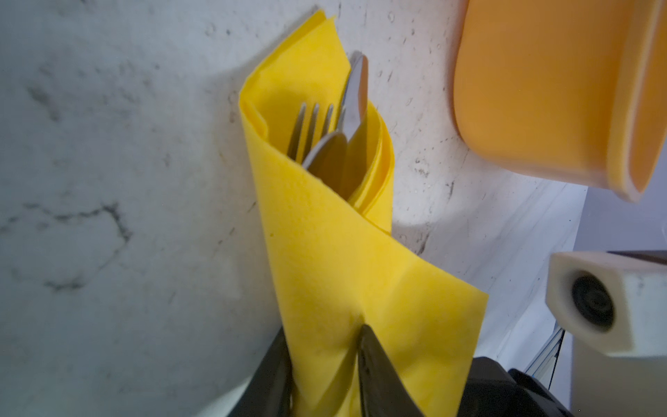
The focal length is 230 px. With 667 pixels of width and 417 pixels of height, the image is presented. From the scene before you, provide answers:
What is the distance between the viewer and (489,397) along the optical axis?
12.6cm

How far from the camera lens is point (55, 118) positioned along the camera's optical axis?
52 mm

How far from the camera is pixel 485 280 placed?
0.662ft

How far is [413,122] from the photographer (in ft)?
0.378

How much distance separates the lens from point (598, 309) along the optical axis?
0.095m

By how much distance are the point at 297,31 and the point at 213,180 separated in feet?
0.171

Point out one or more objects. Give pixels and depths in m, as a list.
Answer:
- fork (311, 138): 0.080 m

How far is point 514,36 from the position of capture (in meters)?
0.095

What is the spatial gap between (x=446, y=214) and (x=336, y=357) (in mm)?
107

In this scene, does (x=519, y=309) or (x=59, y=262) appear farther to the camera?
(x=519, y=309)

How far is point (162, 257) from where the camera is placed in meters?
0.068

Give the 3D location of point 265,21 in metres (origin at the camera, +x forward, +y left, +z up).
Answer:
(0.071, 0.019, 0.052)

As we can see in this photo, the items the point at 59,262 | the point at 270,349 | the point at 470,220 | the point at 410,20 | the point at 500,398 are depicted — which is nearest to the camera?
the point at 59,262

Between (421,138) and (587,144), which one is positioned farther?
(421,138)

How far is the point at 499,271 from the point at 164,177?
0.261 m

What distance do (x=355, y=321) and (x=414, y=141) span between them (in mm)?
84

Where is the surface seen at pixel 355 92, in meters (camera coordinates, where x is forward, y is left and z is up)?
(0.089, -0.011, 0.040)

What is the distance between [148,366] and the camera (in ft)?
0.234
